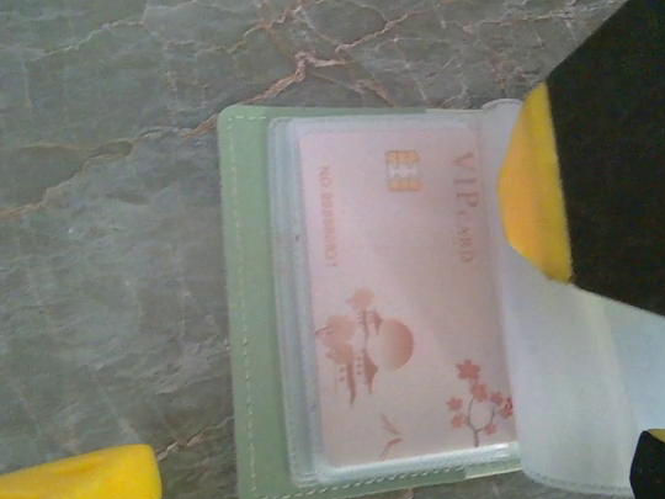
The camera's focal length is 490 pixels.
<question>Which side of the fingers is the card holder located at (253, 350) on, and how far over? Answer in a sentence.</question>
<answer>The sideways correction needed to align the end effector with the card holder located at (253, 350) is 3.6 cm left.</answer>
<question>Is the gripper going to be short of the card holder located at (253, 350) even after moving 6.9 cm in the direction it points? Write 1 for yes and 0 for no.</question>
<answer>0</answer>
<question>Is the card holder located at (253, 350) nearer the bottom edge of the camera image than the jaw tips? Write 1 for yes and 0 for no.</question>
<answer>0.</answer>
